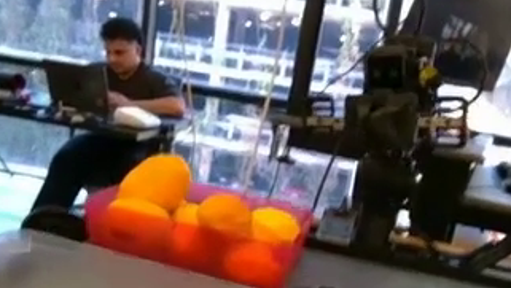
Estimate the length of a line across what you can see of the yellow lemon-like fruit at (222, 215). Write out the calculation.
Real size: about 5.9 cm
Endpoints: (198, 215), (250, 215)
Apparent size = 250 - 198 = 52 px
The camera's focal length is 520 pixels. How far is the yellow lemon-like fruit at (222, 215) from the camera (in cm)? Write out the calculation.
Distance from the camera = focal length * real size / apparent size = 520 * 5.9 / 52 = 59.0 cm
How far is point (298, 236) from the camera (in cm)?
62.7
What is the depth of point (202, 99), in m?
3.427
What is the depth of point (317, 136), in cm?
110.1
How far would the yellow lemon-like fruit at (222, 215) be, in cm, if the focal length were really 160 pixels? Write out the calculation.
Distance from the camera = focal length * real size / apparent size = 160 * 5.9 / 52 = 18.2 cm
